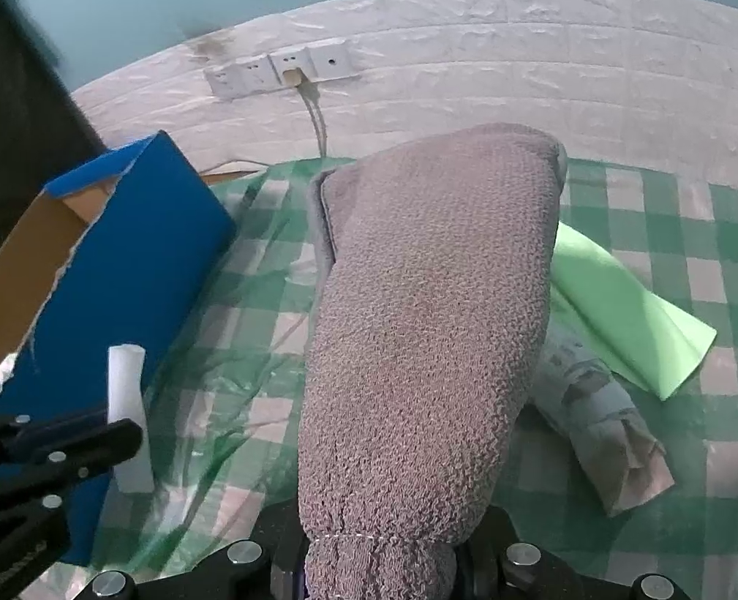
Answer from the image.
Operator: What's the as-the-crow-flies distance from the spot at x=223, y=299 to the spot at x=513, y=348? Use inches. No need to be exact. Number only.
Robot: 11
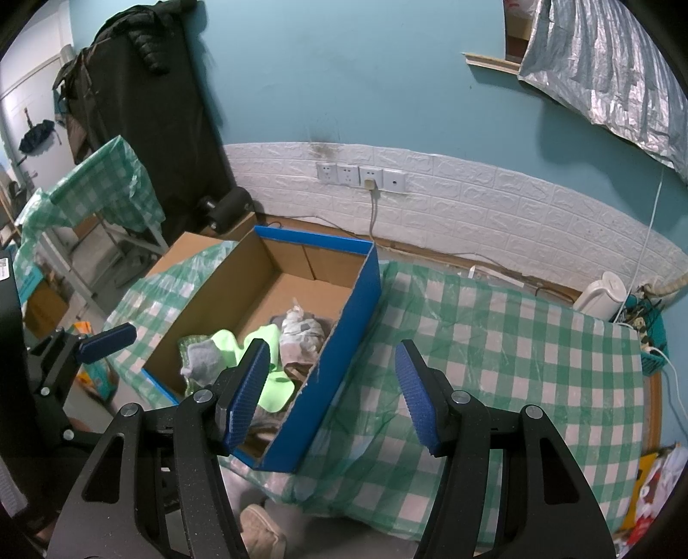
Operator: What's the as-the-crow-flies distance from the spot at x=262, y=309 to the spot at x=412, y=146? Use inches. No need to be exact. Number only.
Robot: 25
